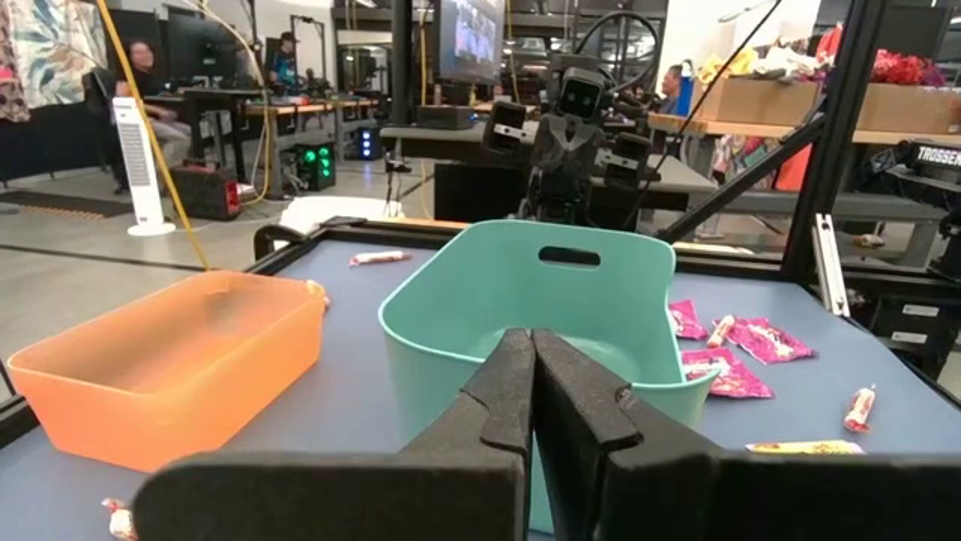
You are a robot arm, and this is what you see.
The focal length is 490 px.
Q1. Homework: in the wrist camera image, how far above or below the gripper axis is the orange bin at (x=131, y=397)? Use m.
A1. down by 0.106 meters

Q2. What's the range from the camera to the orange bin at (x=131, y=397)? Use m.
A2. 0.279 meters

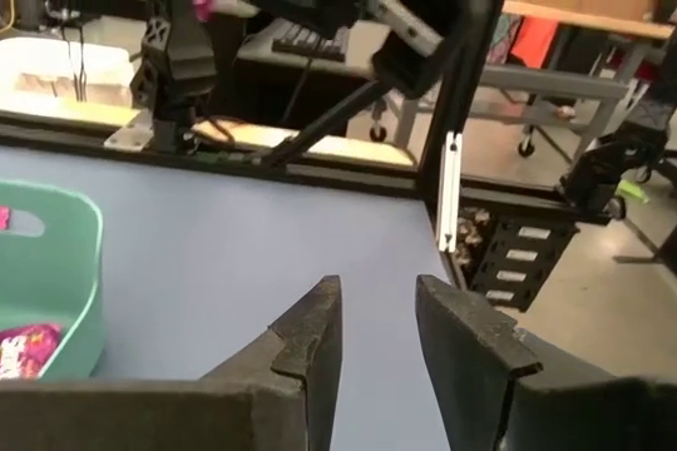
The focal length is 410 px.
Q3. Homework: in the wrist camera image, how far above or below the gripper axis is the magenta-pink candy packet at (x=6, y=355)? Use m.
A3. down by 0.128 meters

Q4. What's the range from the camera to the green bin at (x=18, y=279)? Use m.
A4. 0.314 meters

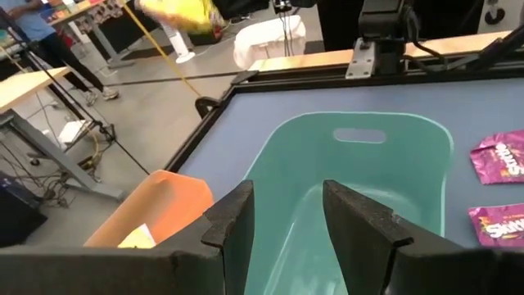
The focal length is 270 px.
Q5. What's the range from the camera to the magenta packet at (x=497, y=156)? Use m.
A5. 0.336 meters

